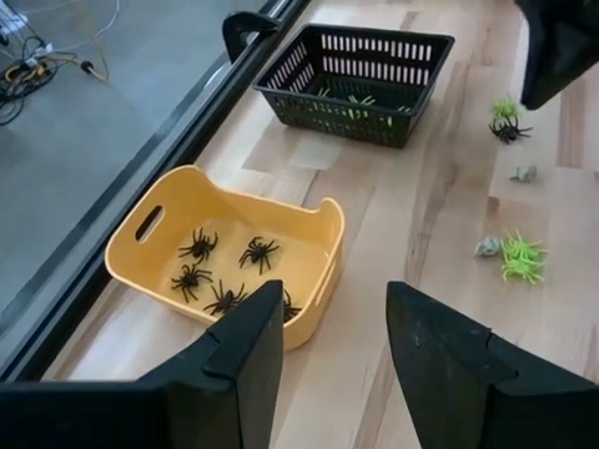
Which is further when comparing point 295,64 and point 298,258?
point 295,64

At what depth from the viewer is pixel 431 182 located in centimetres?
33.5

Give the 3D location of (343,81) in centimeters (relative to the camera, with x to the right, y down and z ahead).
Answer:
(4.7, -15.2, 43.1)

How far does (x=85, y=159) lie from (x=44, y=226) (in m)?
0.381

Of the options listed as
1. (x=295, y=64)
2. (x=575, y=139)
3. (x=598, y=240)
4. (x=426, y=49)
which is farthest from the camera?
(x=295, y=64)

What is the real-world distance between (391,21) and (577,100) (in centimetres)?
23.3

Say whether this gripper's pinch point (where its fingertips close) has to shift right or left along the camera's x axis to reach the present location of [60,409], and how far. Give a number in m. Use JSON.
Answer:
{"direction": "left", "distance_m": 0.031}

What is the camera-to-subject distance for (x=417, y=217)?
317 mm

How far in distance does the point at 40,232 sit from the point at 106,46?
143.1 centimetres

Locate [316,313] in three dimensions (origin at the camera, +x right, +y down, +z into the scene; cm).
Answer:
(1.1, 5.7, 25.6)

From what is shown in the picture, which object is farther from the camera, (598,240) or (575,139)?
(575,139)

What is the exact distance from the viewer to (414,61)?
1.264ft

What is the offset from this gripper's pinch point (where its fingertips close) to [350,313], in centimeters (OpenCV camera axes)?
(2.5, 4.2, 17.1)

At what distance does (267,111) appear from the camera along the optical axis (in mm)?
431

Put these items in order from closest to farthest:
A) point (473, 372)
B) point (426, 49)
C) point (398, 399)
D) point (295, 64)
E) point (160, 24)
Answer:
point (473, 372) < point (398, 399) < point (426, 49) < point (295, 64) < point (160, 24)

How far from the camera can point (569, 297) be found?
0.846 ft

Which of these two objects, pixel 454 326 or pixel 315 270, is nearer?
pixel 454 326

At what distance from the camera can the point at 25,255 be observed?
155.5 centimetres

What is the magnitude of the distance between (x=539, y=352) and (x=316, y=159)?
0.232 metres

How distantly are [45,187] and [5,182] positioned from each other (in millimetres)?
251

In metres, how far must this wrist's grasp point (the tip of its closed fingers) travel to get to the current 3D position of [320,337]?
0.174

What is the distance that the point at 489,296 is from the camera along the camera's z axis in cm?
26.8

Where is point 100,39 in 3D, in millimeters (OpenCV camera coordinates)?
(-1267, -1179, 2562)

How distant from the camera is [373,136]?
359mm

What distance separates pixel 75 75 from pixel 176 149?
2.416m

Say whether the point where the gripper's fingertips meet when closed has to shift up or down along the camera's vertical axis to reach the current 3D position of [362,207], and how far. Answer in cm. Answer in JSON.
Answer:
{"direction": "up", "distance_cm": 3.4}

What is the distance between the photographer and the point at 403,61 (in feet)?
1.285
